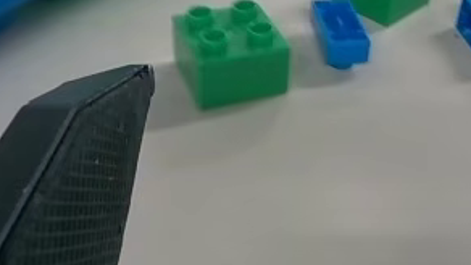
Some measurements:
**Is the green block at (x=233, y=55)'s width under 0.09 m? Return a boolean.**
True

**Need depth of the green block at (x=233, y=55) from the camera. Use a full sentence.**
The green block at (x=233, y=55) has a depth from the camera of 20.2 cm.

